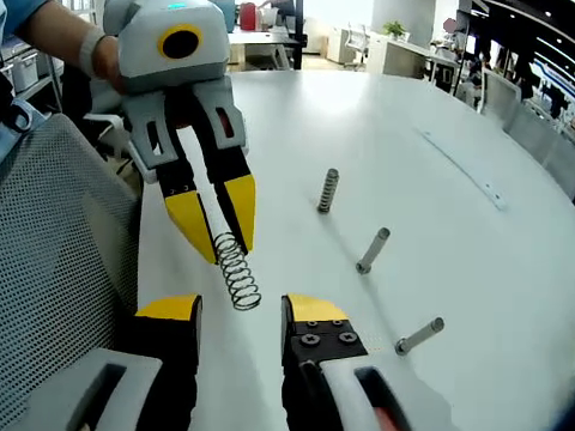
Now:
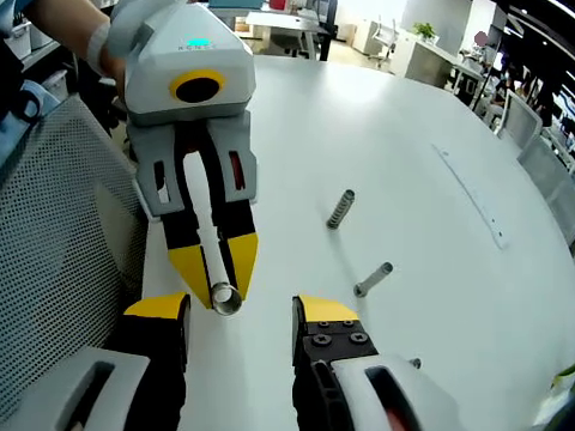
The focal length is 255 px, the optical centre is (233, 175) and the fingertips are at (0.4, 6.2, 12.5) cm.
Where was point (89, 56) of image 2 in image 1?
[82, 60]
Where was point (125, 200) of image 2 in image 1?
[115, 213]
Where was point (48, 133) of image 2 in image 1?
[37, 145]
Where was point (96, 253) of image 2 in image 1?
[89, 263]
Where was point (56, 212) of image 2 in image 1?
[48, 220]
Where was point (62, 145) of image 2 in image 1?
[51, 156]
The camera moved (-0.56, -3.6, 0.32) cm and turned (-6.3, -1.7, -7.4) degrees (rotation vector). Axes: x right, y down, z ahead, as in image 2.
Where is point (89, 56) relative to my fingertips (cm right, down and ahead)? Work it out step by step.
Same point in image 1: (82, 60)
Lens distortion: too large to triangulate
Depth by eye ≈ 19.4 cm
Right of the camera ≈ -13.6 cm
Down from the camera ≈ -11.2 cm
From the fingertips = (right, down, depth) - fingertips = (-13.6, -11.2, 19.4) - (0.4, 6.2, 12.5) = (-14.0, -17.4, 6.9) cm
Is that point where the fingertips would close? no
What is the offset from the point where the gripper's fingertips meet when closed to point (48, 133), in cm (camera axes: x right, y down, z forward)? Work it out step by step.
Same point in image 1: (37, 145)
Lens distortion: too large to triangulate
Depth by eye ≈ 19.8 cm
Right of the camera ≈ -18.0 cm
Down from the camera ≈ -4.1 cm
From the fingertips = (right, down, depth) - fingertips = (-18.0, -4.1, 19.8) - (0.4, 6.2, 12.5) = (-18.4, -10.3, 7.3) cm
Is that point where the fingertips would close? no
